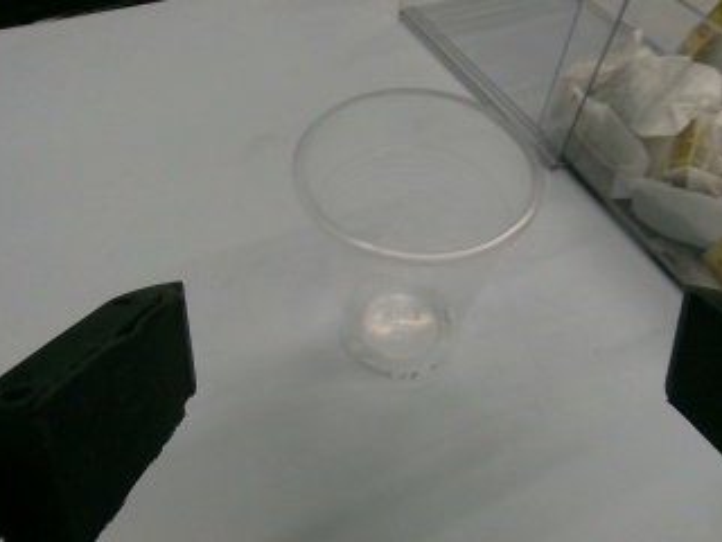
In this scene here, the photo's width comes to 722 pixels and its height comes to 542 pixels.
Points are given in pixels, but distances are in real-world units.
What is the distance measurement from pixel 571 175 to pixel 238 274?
0.189 metres

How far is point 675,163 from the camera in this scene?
0.211 meters

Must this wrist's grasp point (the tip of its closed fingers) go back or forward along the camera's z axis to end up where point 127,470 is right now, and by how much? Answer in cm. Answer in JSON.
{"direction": "back", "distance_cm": 4.2}

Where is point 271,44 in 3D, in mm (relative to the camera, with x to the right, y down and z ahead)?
(-61, -157, 338)

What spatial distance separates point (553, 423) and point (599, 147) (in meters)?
0.140

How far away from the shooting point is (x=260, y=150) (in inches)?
10.90

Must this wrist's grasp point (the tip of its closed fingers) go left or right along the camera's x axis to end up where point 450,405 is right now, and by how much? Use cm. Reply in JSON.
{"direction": "right", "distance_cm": 2.1}

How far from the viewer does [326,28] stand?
351 millimetres

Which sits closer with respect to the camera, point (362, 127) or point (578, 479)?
point (362, 127)

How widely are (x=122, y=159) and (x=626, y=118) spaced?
26.0cm

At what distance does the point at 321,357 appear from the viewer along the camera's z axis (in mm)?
208

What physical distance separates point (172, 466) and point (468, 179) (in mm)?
149

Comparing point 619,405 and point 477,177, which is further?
point 619,405

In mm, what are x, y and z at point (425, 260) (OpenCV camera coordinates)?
(16, -3, 123)

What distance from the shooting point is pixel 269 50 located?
1.093 ft

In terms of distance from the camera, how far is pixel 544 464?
184mm

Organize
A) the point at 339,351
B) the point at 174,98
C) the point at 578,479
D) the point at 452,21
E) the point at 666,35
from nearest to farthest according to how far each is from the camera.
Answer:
1. the point at 578,479
2. the point at 339,351
3. the point at 666,35
4. the point at 174,98
5. the point at 452,21

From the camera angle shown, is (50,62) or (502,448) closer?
(502,448)

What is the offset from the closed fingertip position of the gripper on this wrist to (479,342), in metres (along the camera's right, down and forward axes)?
(0.037, 0.025, 0.101)

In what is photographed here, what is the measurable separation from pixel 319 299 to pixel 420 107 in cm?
10.1

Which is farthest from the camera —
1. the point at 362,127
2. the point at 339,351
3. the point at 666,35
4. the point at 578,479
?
the point at 666,35

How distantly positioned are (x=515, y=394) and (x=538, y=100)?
16.7cm

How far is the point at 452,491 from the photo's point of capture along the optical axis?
178mm

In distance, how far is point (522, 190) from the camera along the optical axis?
145 millimetres

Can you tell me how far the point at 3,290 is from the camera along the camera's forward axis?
22.3cm

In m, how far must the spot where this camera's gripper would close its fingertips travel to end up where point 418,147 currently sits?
0.072

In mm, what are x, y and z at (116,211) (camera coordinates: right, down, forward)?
(-123, -30, 250)
